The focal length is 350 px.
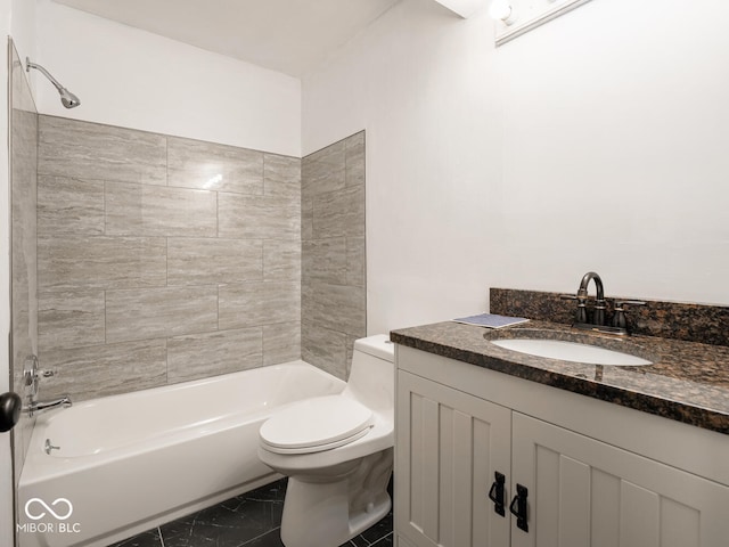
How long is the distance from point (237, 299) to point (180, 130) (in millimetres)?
1182

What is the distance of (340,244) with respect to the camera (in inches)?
95.7

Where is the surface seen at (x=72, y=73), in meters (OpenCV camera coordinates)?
(-1.64, -1.12, 1.99)

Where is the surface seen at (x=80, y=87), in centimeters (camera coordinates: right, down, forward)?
(-161, -106, 201)

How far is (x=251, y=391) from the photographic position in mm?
2562

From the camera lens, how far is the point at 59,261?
6.48 ft

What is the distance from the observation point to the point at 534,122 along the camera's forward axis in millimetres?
1370

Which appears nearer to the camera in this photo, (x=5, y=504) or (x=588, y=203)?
(x=5, y=504)

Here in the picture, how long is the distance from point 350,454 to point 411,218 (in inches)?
46.2

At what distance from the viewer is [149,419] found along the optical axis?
7.18ft

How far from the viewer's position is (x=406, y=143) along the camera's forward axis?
192 cm

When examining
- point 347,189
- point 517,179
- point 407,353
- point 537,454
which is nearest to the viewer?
point 537,454

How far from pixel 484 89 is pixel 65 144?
2240 mm

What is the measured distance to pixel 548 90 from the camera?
4.36 feet

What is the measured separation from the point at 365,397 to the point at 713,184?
1561 millimetres

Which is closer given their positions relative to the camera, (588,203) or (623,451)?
(623,451)

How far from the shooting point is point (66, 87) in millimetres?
1975

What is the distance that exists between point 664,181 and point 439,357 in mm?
863

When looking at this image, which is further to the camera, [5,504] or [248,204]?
[248,204]

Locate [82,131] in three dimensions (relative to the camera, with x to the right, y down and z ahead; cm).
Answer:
(-161, -81, 203)

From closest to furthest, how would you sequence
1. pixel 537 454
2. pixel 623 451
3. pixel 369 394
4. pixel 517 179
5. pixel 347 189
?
pixel 623 451 < pixel 537 454 < pixel 517 179 < pixel 369 394 < pixel 347 189

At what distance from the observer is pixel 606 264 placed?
119 centimetres

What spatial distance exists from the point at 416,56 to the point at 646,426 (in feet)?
6.16
